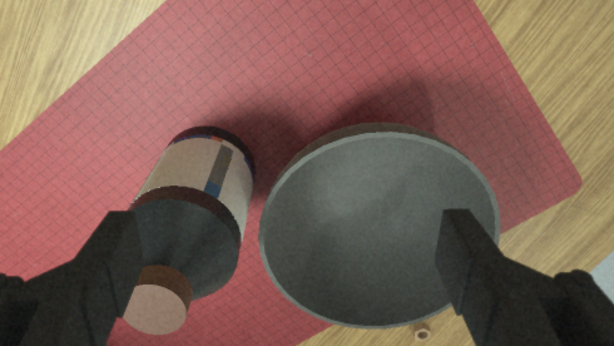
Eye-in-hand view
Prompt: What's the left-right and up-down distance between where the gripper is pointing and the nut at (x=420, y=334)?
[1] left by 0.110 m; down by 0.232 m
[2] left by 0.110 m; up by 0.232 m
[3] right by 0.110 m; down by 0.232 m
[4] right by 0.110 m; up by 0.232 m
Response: [3]

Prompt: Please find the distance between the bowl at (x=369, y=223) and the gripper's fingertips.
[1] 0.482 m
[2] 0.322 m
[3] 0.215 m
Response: [3]

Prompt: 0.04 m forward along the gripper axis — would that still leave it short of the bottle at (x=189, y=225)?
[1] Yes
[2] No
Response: [1]

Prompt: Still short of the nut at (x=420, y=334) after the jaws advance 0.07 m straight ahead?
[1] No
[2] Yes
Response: [2]

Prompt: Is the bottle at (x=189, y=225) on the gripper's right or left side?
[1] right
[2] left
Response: [2]

